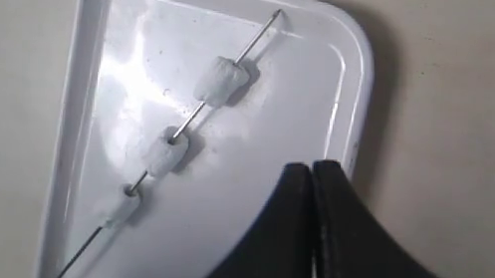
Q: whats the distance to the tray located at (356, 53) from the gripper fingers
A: The tray located at (356, 53) is 12.0cm away.
